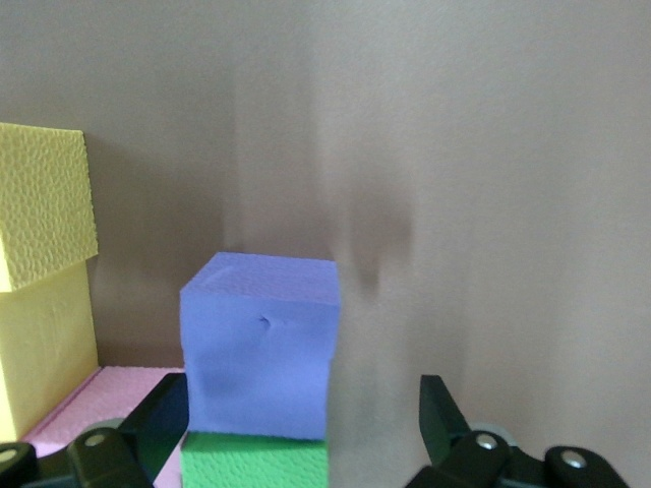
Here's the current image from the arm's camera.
Q1. In this photo, which way should my eyes move to go from the yellow block near <48, 350> to the purple block near <260, 314>, left or right?
A1. right

Q2. If the photo were rotated 180 degrees, would the yellow block near <48, 350> be to the left or right of the purple block near <260, 314>?
A2. right

